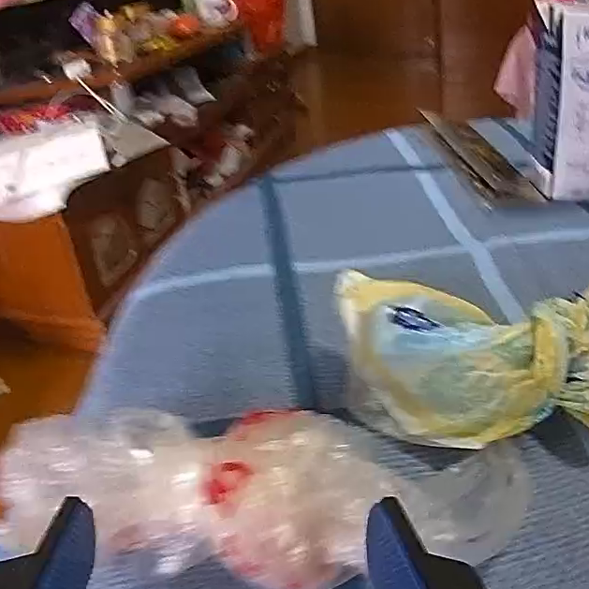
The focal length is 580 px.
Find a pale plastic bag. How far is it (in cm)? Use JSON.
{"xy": [277, 495], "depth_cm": 13.5}
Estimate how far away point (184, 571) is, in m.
0.167
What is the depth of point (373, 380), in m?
0.204
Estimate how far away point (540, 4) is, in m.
0.263
